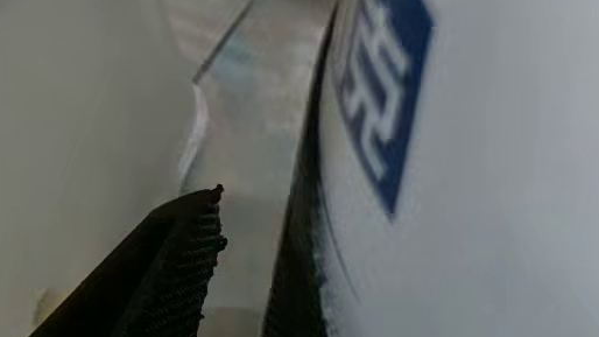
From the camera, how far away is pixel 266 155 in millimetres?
343

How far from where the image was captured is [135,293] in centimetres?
9.9

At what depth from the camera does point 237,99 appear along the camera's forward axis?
36.3cm

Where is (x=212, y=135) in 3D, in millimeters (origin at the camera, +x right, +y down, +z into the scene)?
(-37, -13, 346)

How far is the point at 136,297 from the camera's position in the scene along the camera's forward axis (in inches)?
3.87

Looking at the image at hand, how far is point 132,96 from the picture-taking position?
10.64 inches

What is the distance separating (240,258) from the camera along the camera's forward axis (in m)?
0.306

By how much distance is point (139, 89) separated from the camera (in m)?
0.273

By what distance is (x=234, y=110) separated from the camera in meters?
0.358

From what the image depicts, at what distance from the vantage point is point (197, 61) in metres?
0.374
